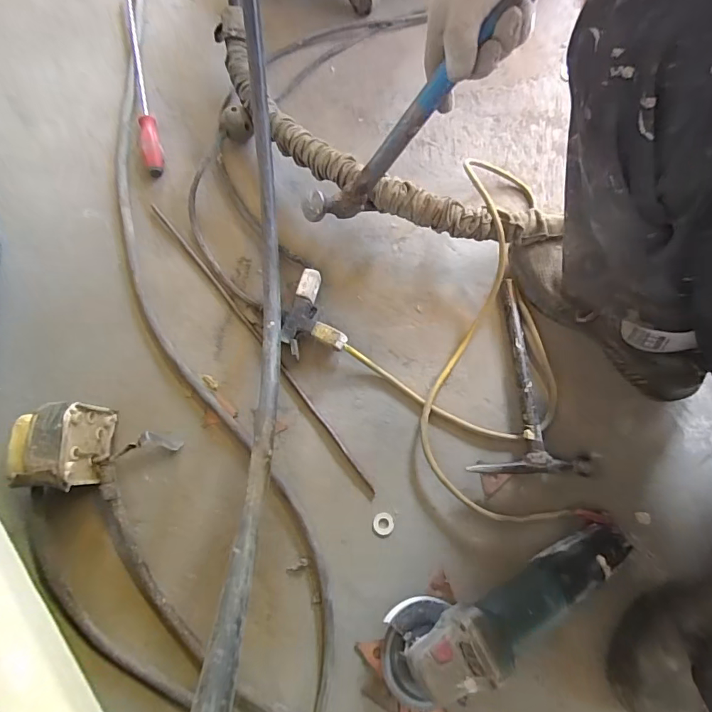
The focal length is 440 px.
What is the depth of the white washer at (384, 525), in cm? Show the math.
Opposite edges: (383, 512), (383, 538)
Physical size across the line of sight ≈ 2.9 cm
Apparent size = 538 - 512 = 26 px
Depth = focal length · physical size / apparent size = 440 · 2.9 / 26 = 49.1 cm
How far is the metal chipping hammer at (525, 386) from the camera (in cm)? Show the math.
Opposite edges: (509, 278), (471, 472)
Physical size across the line of sight ≈ 24.0 cm
Apparent size = √((509 - 471)² + (472 - 278)²) = 198 px
Depth = focal length · physical size / apparent size = 440 · 24.0 / 198 = 53.3 cm
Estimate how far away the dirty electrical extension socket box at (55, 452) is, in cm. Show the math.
Opposite edges: (7, 449), (112, 449)
Physical size across the line of sight ≈ 11.1 cm
Apparent size = 112 - 7 = 105 px
Depth = focal length · physical size / apparent size = 440 · 11.1 / 105 = 46.5 cm
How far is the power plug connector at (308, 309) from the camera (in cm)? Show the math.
Opposite edges: (299, 280), (299, 359)
Physical size across the line of sight ≈ 9.6 cm
Apparent size = 359 - 280 = 79 px
Depth = focal length · physical size / apparent size = 440 · 9.6 / 79 = 53.5 cm
